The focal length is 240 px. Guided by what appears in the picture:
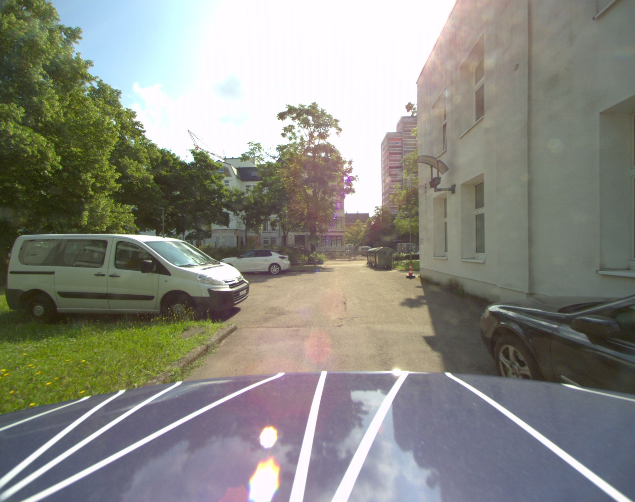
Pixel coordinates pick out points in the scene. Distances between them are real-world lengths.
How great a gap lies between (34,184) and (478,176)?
54.6ft

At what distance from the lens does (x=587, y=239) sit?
3.46 m

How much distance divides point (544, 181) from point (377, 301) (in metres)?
4.85

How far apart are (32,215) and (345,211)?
46.9 meters

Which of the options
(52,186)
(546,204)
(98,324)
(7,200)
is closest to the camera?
(546,204)

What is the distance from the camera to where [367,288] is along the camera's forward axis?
31.9 ft

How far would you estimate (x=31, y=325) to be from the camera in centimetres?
485

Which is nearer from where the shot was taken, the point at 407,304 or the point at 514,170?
the point at 514,170

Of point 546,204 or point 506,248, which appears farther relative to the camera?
point 506,248

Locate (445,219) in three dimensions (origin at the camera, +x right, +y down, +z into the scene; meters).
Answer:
(4.46, -1.10, 8.29)

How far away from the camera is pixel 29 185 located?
1111cm

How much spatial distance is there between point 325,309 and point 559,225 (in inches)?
203

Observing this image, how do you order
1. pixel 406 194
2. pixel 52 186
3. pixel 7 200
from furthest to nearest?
pixel 406 194 > pixel 52 186 > pixel 7 200

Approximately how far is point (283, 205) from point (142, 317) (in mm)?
16473

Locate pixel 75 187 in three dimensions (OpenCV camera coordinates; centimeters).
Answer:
(-1003, -261, 1034)

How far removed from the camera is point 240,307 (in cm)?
560

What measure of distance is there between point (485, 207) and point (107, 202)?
17.2 m

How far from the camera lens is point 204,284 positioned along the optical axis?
4987 millimetres

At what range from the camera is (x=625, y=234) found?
307cm

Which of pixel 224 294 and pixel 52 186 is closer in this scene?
pixel 224 294

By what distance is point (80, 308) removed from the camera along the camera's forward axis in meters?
4.82

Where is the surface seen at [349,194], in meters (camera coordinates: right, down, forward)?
(3.14, -5.46, 23.51)

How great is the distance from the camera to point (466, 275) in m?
6.97
